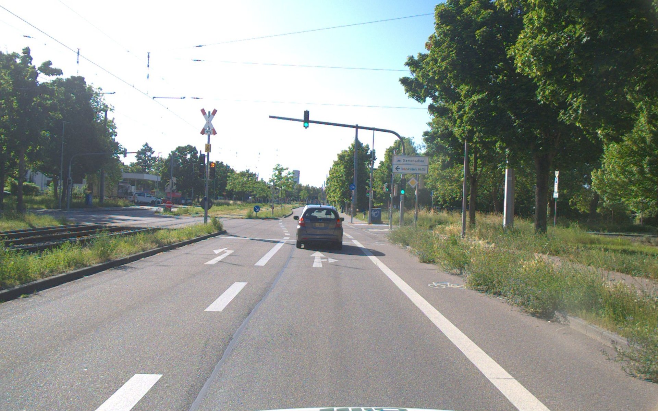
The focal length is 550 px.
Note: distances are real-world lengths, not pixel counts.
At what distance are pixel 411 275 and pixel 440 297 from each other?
2.92 meters

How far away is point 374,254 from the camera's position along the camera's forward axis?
18.4 metres

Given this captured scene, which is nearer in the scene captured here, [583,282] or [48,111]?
[583,282]

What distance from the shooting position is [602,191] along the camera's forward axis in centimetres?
3086

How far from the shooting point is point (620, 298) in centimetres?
744

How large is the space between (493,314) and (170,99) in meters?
19.8

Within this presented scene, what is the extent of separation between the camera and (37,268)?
9974 millimetres

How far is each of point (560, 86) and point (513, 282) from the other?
6.24 metres

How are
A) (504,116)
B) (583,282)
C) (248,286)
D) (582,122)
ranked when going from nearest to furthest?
(583,282)
(248,286)
(582,122)
(504,116)

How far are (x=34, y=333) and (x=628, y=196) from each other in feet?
105

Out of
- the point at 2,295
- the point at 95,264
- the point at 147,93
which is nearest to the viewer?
the point at 2,295

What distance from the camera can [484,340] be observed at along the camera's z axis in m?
6.57

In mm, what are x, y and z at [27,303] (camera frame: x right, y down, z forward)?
(-4495, 1422, 8102)

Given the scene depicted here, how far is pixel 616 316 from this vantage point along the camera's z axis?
23.2 ft

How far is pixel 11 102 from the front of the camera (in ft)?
84.1

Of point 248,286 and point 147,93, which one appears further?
point 147,93

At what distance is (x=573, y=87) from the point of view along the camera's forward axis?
13.1 metres

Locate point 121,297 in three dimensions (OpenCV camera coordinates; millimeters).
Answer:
(-3414, 1457, 8868)

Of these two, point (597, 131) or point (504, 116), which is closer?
point (597, 131)

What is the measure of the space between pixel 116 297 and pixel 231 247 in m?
10.1

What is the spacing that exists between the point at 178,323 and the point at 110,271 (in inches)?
214

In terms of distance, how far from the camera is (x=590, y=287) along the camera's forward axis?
7.72 meters

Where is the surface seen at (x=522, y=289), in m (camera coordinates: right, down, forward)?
(2.91, 1.29, 8.56)
